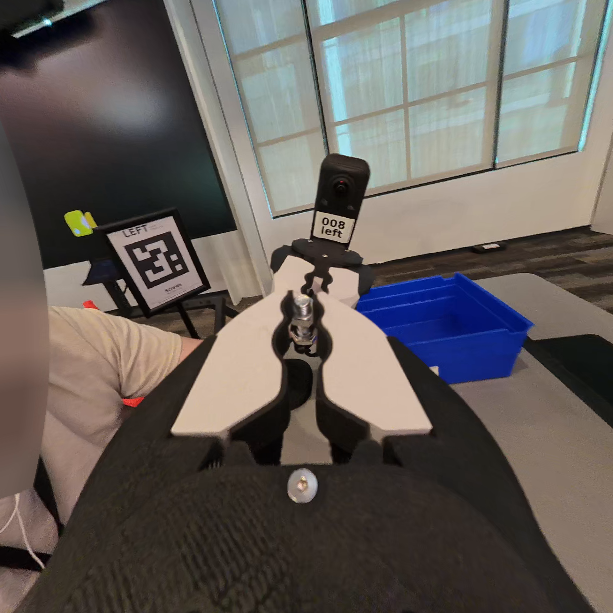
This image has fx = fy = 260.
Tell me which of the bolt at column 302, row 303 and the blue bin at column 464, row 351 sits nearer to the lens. The bolt.
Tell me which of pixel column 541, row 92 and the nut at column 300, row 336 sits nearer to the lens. The nut at column 300, row 336.
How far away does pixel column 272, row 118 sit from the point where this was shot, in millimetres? 2467 mm.
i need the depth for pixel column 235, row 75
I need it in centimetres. 233.9 cm.
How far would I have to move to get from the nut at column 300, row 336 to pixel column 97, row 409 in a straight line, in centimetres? 36.8 cm.
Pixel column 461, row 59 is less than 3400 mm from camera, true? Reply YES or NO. YES.
